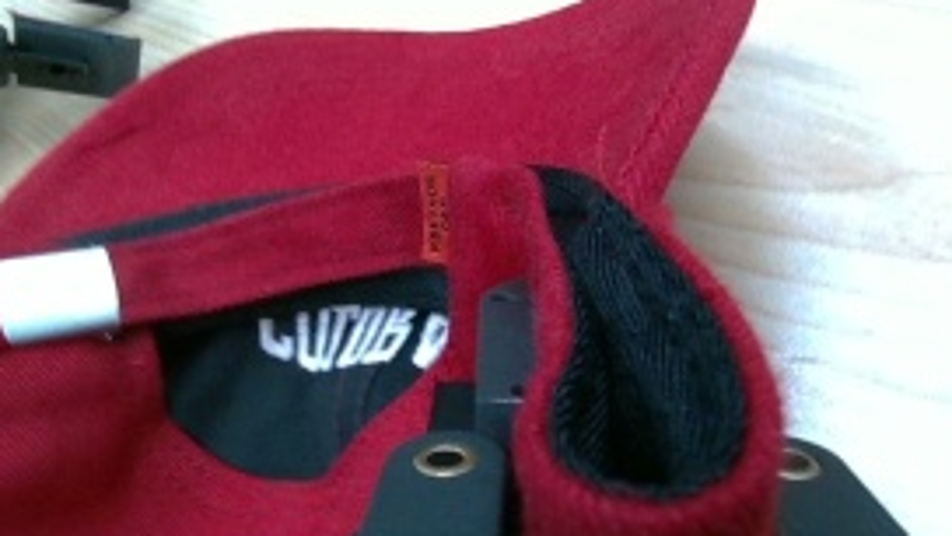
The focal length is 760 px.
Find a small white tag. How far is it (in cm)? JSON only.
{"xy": [54, 292], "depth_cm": 16.3}
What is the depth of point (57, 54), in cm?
25.5
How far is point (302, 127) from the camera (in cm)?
21.8
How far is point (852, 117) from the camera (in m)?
0.18
